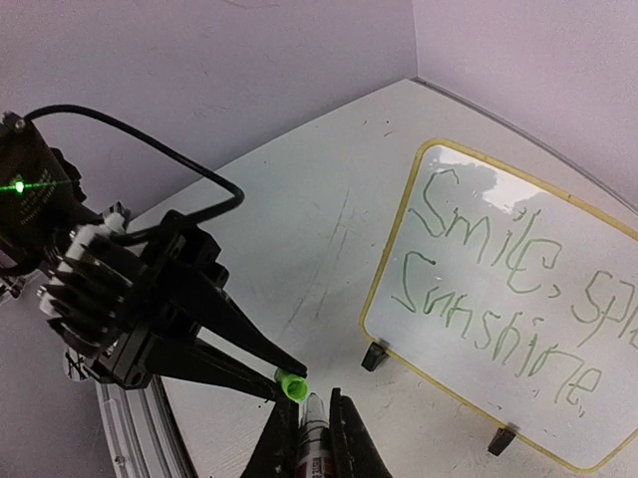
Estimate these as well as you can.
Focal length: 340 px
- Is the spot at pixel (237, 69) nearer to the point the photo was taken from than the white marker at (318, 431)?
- No
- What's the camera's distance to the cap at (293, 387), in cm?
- Estimated at 16.9 cm.
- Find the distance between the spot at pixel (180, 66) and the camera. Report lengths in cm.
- I'd say 50.1 cm.
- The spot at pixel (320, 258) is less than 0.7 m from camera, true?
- Yes
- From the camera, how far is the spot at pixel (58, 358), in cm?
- Somewhere near 42.4 cm.
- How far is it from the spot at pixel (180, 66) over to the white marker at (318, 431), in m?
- Around 0.588 m, point to point.
